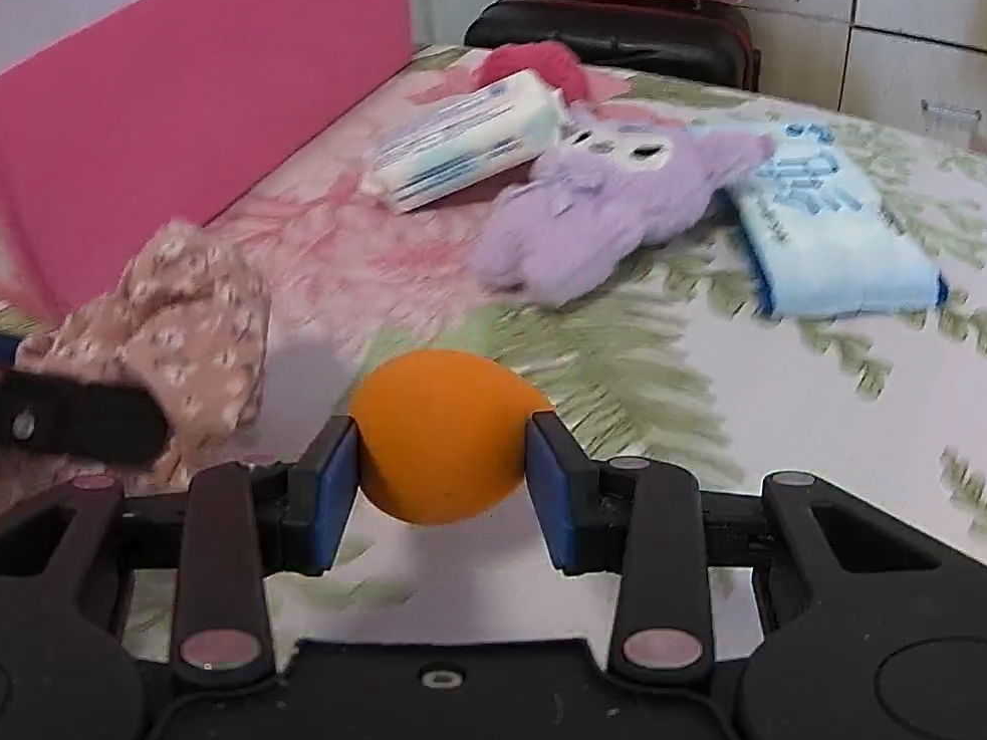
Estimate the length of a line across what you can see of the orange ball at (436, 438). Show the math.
Actual size ≈ 3.4 cm
Endpoints: (404, 521), (470, 353)
Size in the image = √((470 − 404)² + (521 − 353)²) = 180 px
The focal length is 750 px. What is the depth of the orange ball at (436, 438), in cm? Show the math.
Distance = focal length × actual size ÷ size in the image = 750 × 3.4 ÷ 180 = 14.2 cm
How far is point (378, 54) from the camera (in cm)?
41.9
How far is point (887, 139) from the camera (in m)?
0.351
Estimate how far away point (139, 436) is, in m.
0.146
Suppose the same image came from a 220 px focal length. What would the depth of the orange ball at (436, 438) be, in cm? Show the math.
Distance = focal length × actual size ÷ size in the image = 220 × 3.4 ÷ 180 = 4.2 cm
